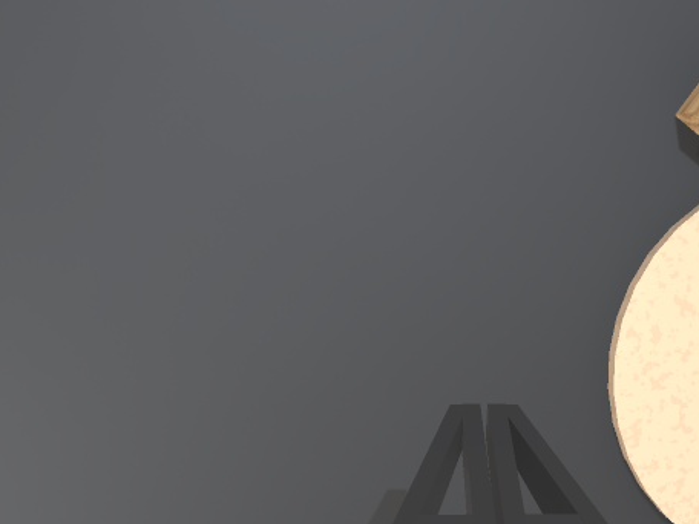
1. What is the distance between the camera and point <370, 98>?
198 mm
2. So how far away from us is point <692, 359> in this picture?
200 mm
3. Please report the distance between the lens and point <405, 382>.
202 mm
